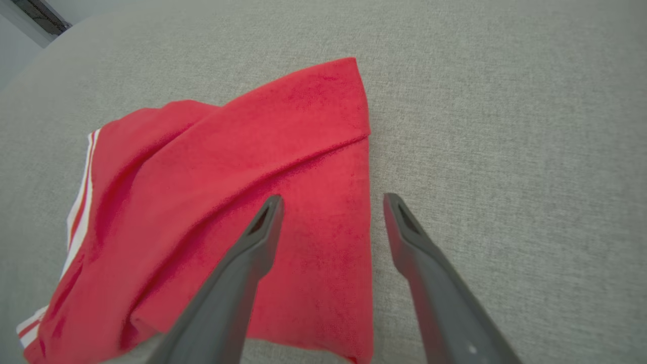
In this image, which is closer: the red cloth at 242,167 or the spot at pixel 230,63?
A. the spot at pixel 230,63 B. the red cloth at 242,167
B
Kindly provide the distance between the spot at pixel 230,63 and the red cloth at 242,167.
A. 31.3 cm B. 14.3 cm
B
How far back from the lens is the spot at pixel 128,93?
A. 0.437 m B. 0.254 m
B
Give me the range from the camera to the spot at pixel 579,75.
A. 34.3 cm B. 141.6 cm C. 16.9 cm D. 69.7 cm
C
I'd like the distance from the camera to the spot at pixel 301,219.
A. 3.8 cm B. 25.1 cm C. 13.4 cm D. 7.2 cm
C
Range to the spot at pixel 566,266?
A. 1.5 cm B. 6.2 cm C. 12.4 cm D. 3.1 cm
C
